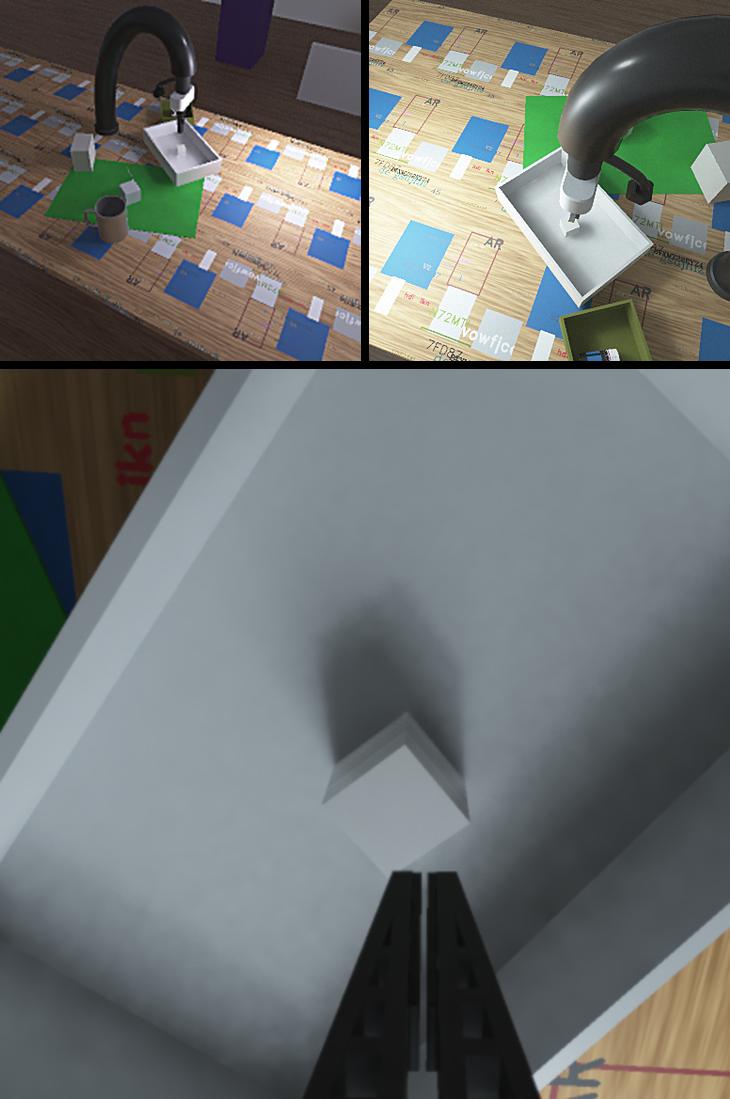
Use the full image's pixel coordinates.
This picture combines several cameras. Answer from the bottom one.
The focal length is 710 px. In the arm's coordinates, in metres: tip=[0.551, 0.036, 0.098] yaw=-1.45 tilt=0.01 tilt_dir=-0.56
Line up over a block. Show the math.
Block: pixel (396, 796)
Spot straight below the gripper: (424, 784)
Gap right in the image ≈ -0.008 m
Gap up in the image ≈ -0.004 m
Image right, in the arm's axes = (cos(yaw), sin(yaw)) = (cos(-1.45), sin(-1.45)) = (0.121, -0.993)
Image up, in the arm's axes = (-sin(yaw), cos(yaw)) = (0.993, 0.121)
Move = gap right × image right + gap up × image up = -0.008 × (0.121, -0.993) + (-0.004) × (0.993, 0.121) = (-0.005, 0.007) m
Goal = tip + move = (0.551, 0.036) + (-0.005, 0.007) = (0.546, 0.043) m
Distance to move = √((-0.005)² + 0.007²) = 0.009 m
Lined up to begin with (within 0.02 m)? 0.009 < 0.02, so yes
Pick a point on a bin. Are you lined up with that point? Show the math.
Bin: pixel (539, 626)
Spot straight below the gripper: (424, 784)
Gap right in the image ≈ 0.032 m
Gap up in the image ≈ 0.036 m
Image right, in the arm's axes = (cos(yaw), sin(yaw)) = (cos(-1.45), sin(-1.45)) = (0.121, -0.993)
Image up, in the arm's axes = (-sin(yaw), cos(yaw)) = (0.993, 0.121)
Move = gap right × image right + gap up × image up = 0.032 × (0.121, -0.993) + 0.036 × (0.993, 0.121) = (0.040, -0.027) m
Goal = tip + move = (0.551, 0.036) + (0.040, -0.027) = (0.591, 0.009) m
Distance to move = √(0.040² + (-0.027)²) = 0.048 m
Lined up (within 0.02 m)? 0.048 ≥ 0.02, so no
